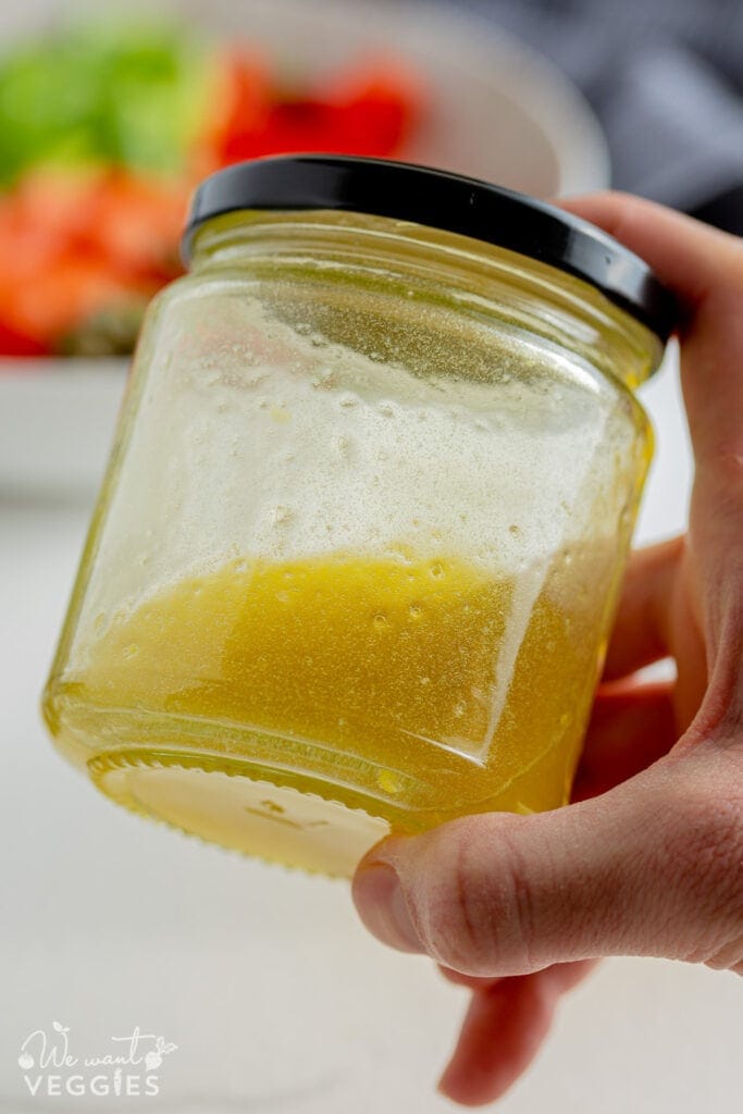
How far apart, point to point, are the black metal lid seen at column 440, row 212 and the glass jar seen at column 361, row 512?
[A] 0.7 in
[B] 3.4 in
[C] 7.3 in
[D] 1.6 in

[D] 1.6 in

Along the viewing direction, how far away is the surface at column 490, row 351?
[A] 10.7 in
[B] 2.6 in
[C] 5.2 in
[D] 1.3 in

[A] 10.7 in

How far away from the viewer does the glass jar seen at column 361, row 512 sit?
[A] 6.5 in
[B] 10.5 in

[B] 10.5 in

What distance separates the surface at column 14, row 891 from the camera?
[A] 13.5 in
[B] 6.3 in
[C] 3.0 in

[A] 13.5 in

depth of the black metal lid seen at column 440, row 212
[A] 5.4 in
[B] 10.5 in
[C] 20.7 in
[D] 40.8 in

[B] 10.5 in

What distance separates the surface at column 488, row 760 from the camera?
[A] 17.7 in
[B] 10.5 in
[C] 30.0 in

[B] 10.5 in

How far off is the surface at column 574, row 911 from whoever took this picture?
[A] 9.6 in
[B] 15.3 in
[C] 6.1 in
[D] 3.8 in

[A] 9.6 in

